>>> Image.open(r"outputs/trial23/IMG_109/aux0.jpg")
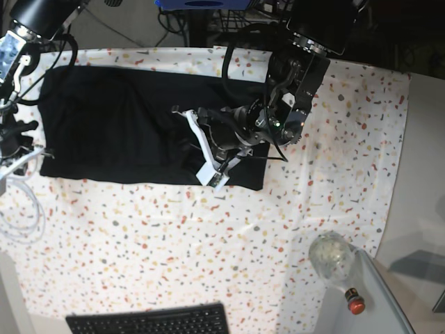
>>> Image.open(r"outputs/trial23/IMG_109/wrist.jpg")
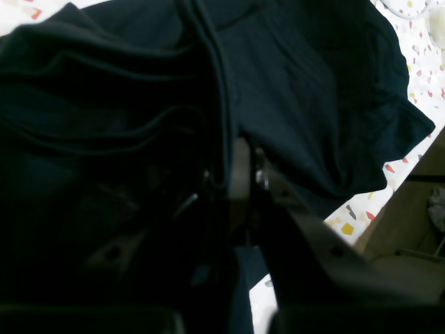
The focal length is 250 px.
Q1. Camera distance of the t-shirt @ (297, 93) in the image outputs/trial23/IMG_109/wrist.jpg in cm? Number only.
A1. 19.0

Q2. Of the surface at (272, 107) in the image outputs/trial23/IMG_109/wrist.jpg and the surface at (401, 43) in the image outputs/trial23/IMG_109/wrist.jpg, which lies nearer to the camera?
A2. surface at (272, 107) in the image outputs/trial23/IMG_109/wrist.jpg

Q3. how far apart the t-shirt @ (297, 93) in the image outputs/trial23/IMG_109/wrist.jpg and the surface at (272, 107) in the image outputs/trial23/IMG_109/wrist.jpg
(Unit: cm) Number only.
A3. 2.6

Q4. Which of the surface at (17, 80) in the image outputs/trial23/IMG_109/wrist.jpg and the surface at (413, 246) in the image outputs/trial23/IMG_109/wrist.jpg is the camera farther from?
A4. surface at (413, 246) in the image outputs/trial23/IMG_109/wrist.jpg

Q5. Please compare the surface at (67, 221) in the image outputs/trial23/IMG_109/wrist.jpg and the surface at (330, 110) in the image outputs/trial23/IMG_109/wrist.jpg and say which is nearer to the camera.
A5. surface at (67, 221) in the image outputs/trial23/IMG_109/wrist.jpg

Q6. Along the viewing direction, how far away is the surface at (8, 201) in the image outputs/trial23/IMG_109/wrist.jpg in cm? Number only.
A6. 12.4

